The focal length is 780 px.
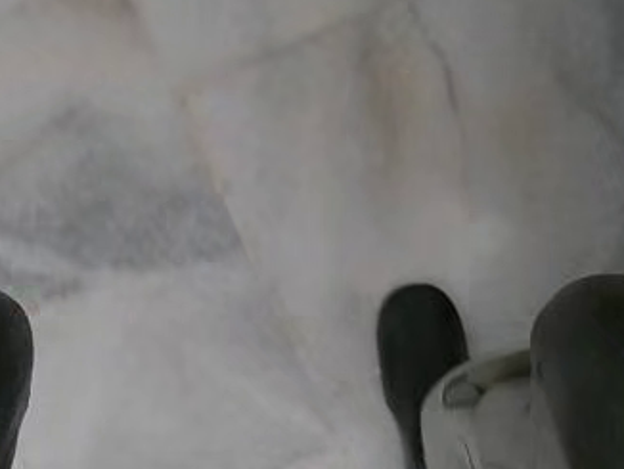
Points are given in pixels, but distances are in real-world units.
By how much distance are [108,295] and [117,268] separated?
0.075 ft

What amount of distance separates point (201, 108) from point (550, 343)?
20.98 inches

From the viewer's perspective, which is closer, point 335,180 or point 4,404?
point 4,404

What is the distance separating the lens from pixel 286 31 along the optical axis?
61.5 centimetres

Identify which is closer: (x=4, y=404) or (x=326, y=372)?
(x=4, y=404)

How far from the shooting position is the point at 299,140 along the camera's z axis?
61.4cm

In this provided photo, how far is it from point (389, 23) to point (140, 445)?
1.262 feet

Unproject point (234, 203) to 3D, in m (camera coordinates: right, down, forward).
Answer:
(-0.062, -0.023, 0.610)

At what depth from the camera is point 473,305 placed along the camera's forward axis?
620mm

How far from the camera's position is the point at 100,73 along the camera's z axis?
60.4 centimetres

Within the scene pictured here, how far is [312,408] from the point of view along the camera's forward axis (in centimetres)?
61.1

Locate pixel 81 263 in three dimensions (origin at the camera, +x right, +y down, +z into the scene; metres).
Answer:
(-0.183, 0.023, 0.602)

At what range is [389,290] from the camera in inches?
24.25

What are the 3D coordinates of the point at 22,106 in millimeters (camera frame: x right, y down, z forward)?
(-229, -102, 600)

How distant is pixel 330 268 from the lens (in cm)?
61.4

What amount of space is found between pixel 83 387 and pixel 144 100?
0.765ft

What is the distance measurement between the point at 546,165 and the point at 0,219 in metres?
0.430

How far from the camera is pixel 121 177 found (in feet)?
1.983

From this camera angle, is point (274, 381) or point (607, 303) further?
point (274, 381)

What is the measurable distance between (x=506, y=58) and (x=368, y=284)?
0.669 feet

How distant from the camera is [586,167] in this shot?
62.9cm
